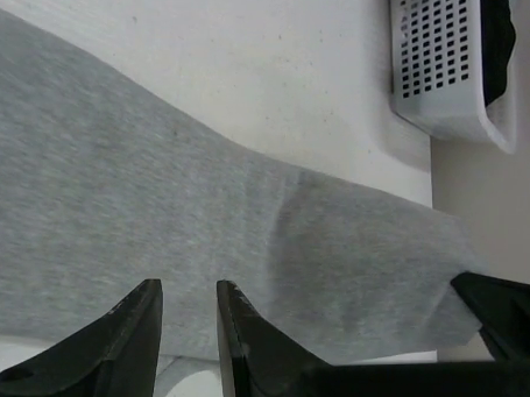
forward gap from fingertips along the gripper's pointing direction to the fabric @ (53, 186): 3.3 inches
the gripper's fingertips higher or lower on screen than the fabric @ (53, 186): lower
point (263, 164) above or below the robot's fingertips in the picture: above
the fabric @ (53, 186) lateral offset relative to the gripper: left by 2.7 inches
